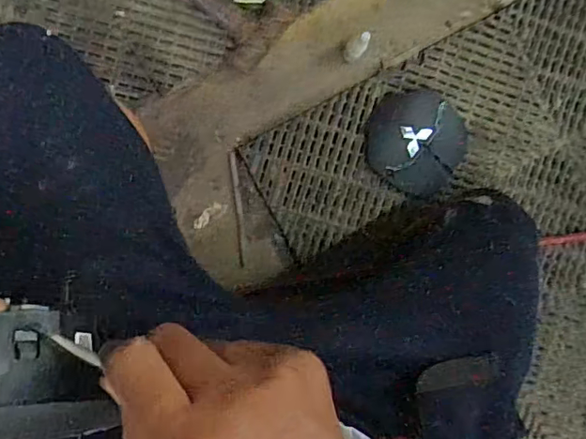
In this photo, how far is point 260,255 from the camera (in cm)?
73.4

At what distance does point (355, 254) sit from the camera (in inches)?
27.88

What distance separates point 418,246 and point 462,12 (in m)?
0.330

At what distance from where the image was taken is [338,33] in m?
0.714

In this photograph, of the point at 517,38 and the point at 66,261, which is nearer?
the point at 66,261

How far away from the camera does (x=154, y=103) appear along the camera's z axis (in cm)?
69.9

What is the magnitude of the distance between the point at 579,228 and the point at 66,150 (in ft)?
2.199

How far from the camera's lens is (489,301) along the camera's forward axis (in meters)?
0.562

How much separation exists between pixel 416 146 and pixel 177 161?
1.028ft

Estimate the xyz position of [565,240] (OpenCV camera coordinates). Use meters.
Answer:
(0.384, 0.030, 0.766)

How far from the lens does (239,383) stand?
22.3cm

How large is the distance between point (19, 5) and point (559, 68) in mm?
703

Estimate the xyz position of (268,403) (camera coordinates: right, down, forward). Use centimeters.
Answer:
(-1.0, 7.5, 22.2)

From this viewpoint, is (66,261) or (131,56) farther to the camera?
(131,56)

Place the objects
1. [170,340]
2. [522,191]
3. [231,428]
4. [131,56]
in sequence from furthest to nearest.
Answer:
[522,191] > [131,56] > [170,340] > [231,428]

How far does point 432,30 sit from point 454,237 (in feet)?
0.968

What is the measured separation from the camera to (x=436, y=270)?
620mm

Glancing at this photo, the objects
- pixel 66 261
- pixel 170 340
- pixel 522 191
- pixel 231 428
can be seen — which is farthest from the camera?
pixel 522 191

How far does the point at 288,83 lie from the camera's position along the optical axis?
0.724 metres

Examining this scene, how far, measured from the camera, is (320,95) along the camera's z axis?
730 millimetres

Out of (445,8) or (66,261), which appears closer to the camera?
(66,261)

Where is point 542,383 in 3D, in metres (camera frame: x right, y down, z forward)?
(0.360, 0.236, 0.785)

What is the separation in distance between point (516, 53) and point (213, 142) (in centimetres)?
42.5
